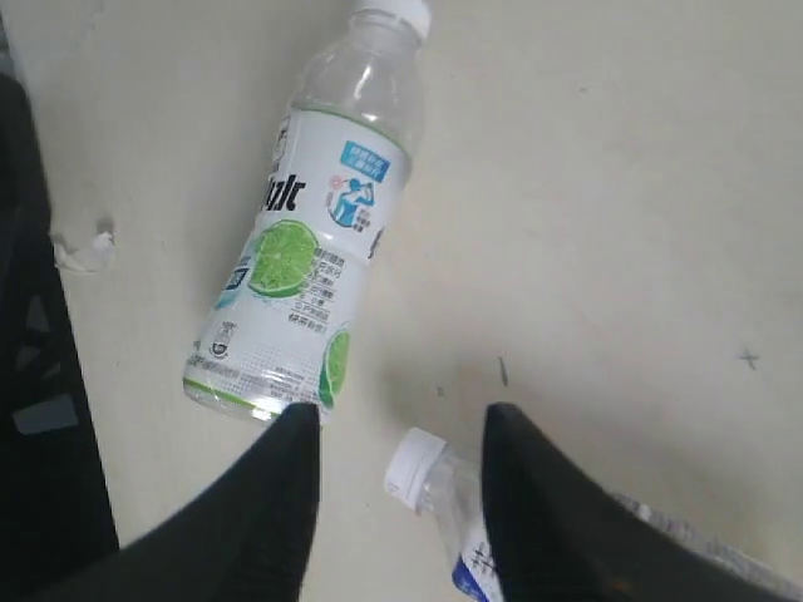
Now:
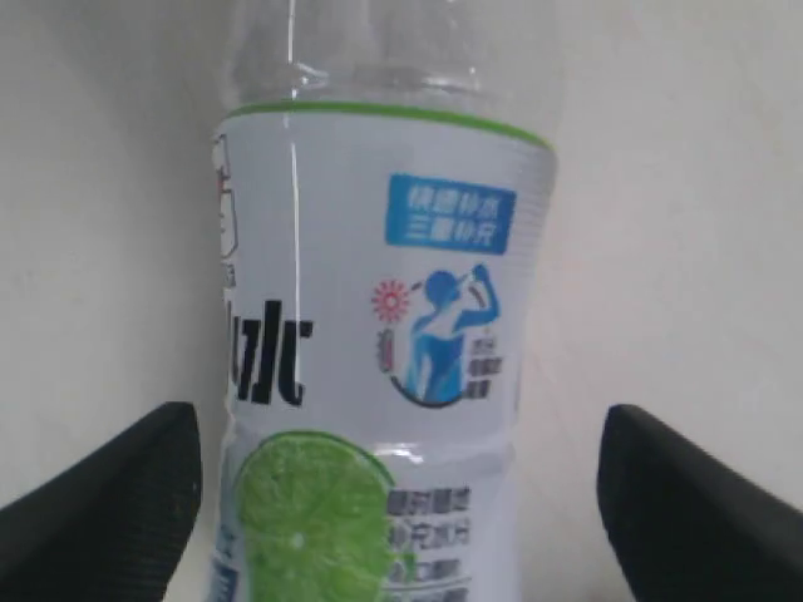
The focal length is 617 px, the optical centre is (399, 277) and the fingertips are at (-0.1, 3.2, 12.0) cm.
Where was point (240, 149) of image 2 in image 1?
[294, 121]
